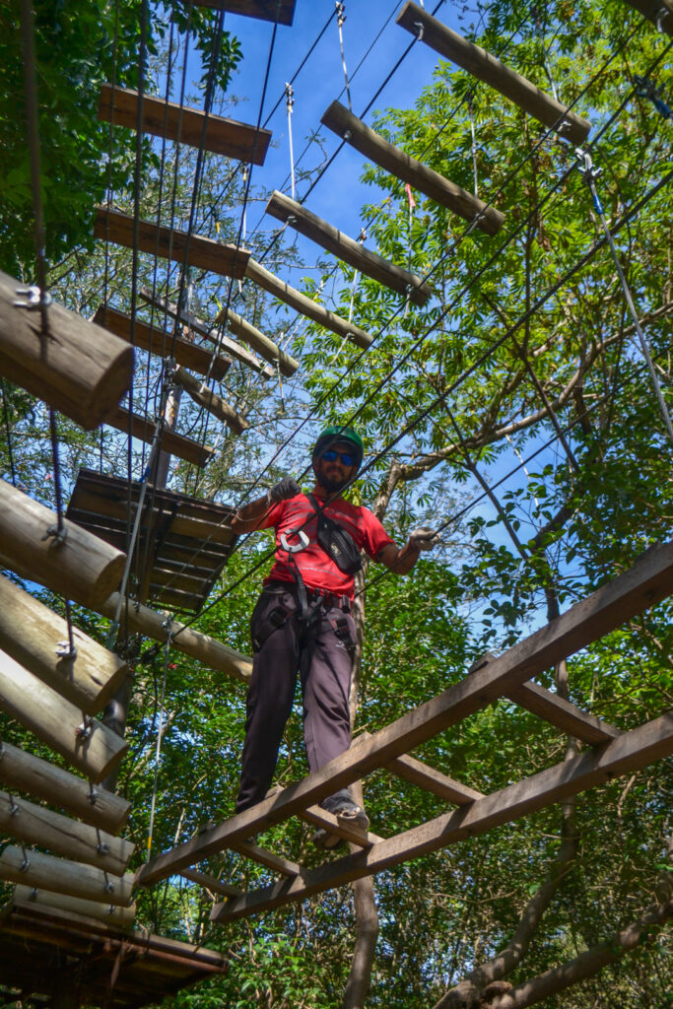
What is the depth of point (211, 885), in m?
4.609
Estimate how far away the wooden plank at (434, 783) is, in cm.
366.4
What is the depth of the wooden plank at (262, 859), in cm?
425.4
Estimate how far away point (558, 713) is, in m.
3.055
